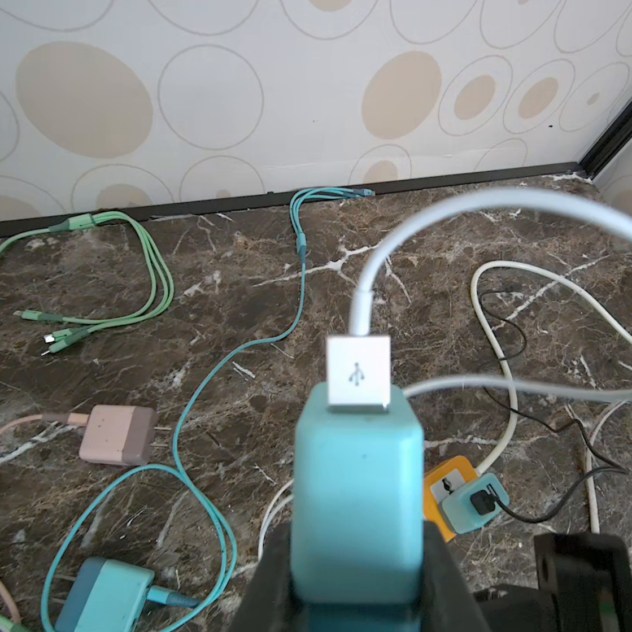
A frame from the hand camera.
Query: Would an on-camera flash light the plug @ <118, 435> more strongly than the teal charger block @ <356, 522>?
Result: no
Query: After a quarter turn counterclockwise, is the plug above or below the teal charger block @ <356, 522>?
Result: below
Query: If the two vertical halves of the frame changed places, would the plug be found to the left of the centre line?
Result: no
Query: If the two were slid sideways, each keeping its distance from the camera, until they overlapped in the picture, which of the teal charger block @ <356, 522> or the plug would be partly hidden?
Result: the plug
